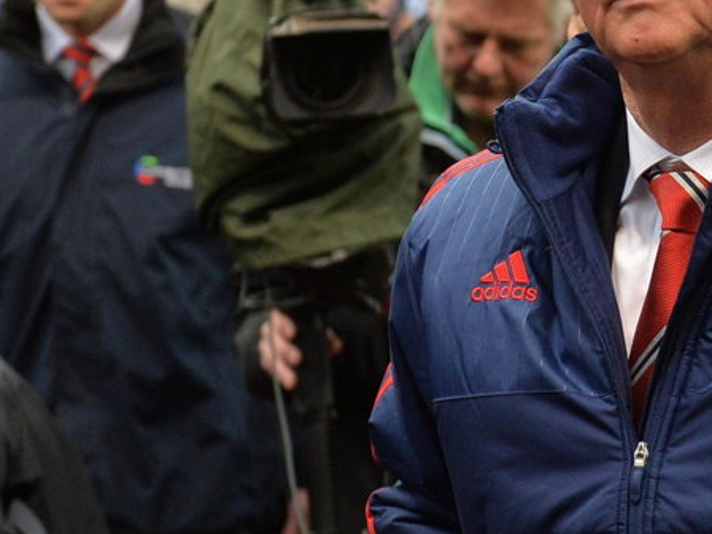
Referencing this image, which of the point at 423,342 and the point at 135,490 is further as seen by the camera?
the point at 135,490

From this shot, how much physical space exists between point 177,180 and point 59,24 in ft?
2.06

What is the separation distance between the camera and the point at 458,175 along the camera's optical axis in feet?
17.0

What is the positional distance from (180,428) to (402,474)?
3646 millimetres

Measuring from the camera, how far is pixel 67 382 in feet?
28.1

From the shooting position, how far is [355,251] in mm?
7276

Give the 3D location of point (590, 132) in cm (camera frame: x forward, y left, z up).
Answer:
(477, -30, 17)

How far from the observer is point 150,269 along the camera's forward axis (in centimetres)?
857

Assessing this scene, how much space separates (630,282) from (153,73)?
14.8 ft

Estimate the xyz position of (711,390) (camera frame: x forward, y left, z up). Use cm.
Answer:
(419, -39, -14)

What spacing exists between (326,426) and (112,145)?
151 cm

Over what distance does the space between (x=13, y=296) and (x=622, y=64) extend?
424 cm

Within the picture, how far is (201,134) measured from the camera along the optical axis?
7470mm

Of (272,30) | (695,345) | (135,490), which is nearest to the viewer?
(695,345)

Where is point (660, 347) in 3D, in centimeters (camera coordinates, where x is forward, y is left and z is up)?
(429, -34, -9)

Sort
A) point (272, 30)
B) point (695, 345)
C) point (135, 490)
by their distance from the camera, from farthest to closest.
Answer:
1. point (135, 490)
2. point (272, 30)
3. point (695, 345)

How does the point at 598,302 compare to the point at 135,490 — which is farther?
the point at 135,490

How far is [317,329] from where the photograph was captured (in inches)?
292

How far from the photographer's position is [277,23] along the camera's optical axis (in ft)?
23.8

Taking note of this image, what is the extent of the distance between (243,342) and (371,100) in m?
0.72

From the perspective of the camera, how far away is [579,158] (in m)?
4.71

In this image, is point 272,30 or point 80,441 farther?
point 80,441

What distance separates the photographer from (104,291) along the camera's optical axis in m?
8.57
